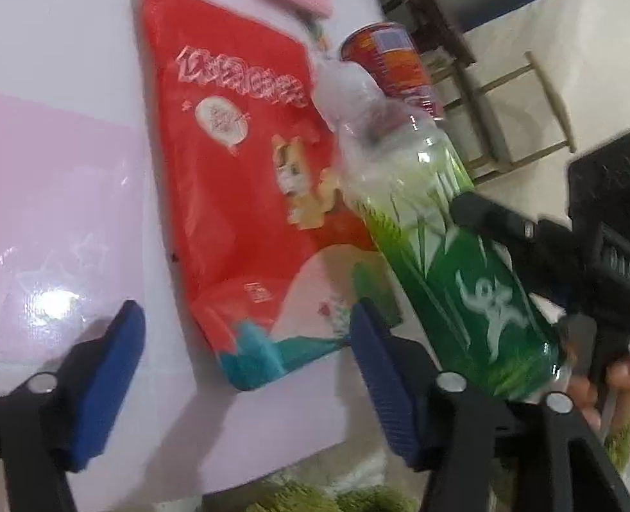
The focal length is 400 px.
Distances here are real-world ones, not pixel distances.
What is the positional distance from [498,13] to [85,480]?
7.401 feet

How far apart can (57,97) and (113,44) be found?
47mm

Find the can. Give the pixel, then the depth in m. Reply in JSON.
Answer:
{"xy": [390, 64], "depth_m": 0.270}

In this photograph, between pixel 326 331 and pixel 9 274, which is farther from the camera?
pixel 326 331

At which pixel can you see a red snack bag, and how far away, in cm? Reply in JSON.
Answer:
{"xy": [242, 160], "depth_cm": 18.5}

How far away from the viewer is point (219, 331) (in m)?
0.147

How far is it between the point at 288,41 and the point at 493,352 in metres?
0.232

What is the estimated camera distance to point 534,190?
150.0 centimetres

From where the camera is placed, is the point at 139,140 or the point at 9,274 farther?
the point at 139,140

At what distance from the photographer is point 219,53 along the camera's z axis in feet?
0.626

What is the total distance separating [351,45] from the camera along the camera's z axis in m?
0.280

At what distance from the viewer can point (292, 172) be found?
0.212m

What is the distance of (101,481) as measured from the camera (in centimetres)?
10.5

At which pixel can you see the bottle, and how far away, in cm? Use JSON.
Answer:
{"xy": [460, 276], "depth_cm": 18.6}

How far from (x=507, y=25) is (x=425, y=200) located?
2.010 meters

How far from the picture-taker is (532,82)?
4.916ft

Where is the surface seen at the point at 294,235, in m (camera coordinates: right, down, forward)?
(-0.010, -0.010, 0.197)

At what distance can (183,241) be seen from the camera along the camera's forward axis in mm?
151

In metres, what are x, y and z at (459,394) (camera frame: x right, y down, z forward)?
(0.031, 0.030, 0.077)

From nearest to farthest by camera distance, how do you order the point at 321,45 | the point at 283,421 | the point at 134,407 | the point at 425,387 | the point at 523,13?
the point at 425,387 → the point at 134,407 → the point at 283,421 → the point at 321,45 → the point at 523,13
